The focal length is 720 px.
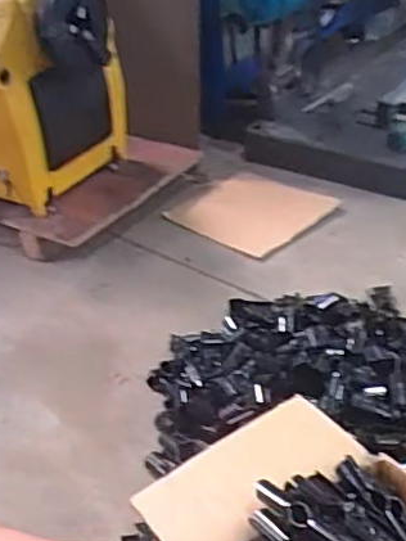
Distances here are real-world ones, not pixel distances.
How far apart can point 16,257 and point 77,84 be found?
368 mm

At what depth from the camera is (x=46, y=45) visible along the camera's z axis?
137.8cm

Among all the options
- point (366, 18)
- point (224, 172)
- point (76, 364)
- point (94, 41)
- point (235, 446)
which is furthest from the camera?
point (366, 18)

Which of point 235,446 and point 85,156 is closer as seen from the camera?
point 235,446

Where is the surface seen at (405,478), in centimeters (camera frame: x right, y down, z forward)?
(23.6, 24.1, 80.5)

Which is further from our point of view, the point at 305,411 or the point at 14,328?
the point at 14,328

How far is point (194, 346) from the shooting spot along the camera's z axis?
119.4 centimetres

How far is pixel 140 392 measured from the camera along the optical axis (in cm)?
115.5

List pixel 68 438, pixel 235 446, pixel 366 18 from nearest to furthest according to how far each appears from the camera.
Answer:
1. pixel 235 446
2. pixel 68 438
3. pixel 366 18

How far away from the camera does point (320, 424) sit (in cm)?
84.9

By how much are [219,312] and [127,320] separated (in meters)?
0.176

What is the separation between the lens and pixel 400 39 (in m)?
2.310

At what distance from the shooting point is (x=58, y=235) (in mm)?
1441

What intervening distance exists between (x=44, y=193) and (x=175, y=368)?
53.6 centimetres

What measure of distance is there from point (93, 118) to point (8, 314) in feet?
1.411

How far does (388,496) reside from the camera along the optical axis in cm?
76.3

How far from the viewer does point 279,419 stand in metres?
0.863

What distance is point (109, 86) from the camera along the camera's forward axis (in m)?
1.500

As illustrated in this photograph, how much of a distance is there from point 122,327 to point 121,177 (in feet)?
1.307

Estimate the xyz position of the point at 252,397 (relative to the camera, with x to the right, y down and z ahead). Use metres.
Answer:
(0.071, 0.183, 1.019)

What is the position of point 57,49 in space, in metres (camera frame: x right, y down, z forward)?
(-0.258, -0.382, 1.366)

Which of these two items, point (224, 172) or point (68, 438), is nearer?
point (68, 438)

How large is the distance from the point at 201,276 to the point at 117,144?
387 mm
